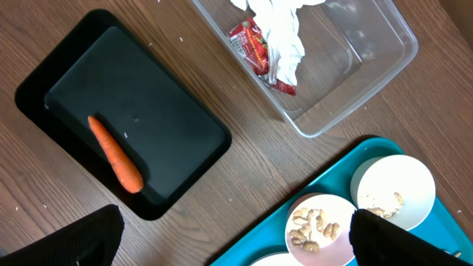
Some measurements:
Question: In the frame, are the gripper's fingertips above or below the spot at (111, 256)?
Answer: above

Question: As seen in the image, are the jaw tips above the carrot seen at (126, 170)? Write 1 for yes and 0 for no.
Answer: 0

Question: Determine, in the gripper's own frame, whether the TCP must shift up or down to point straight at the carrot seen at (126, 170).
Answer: down

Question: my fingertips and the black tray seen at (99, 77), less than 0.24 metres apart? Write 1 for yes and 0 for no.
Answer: 0

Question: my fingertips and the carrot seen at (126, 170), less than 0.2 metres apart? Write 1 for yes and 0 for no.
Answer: 0

